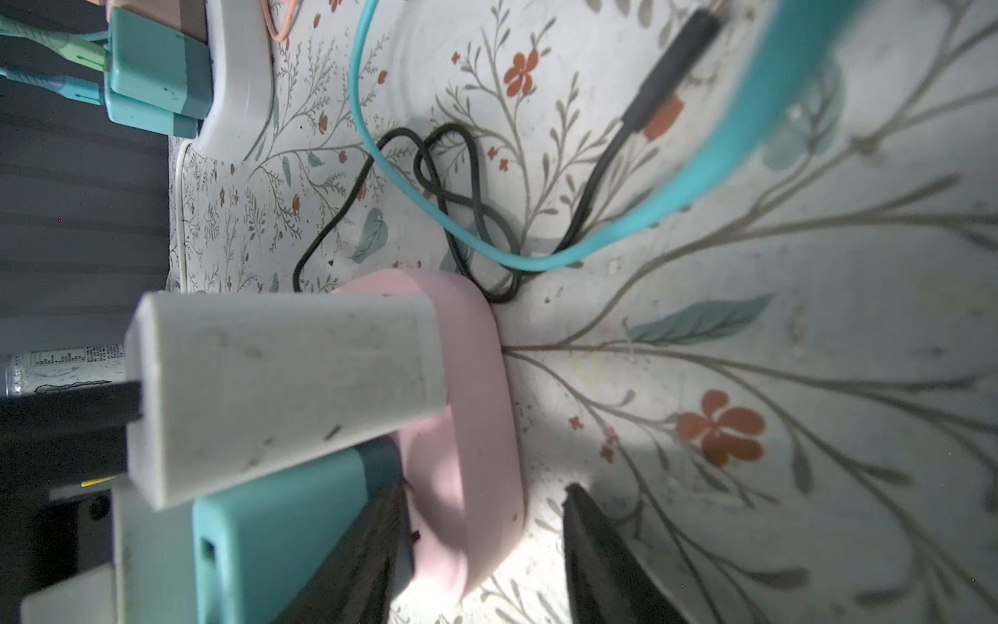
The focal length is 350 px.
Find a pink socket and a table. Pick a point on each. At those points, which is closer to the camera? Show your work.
Pink socket: pixel (465, 378), depth ≈ 9.9 cm
Table: pixel (811, 325), depth ≈ 6.8 cm
Compare the depths: 6.8 < 9.9
Closer to the camera: table
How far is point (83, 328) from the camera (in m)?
0.490
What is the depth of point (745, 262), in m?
0.074
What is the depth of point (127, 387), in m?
0.061
